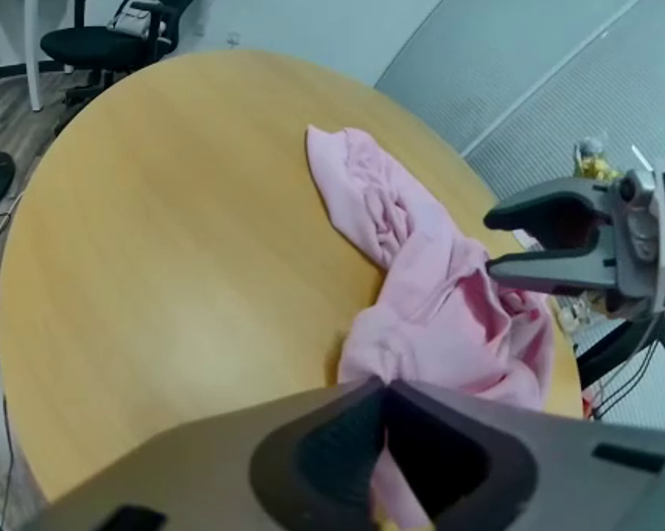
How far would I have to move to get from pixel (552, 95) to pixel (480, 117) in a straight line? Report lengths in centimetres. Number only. 40
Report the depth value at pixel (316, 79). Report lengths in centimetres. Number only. 39
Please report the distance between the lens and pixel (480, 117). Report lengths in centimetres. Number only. 97
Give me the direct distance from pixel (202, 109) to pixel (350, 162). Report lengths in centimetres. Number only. 16
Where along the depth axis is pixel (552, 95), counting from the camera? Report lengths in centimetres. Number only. 63
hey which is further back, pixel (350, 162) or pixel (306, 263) pixel (350, 162)
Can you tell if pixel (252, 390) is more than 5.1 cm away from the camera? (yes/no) Yes
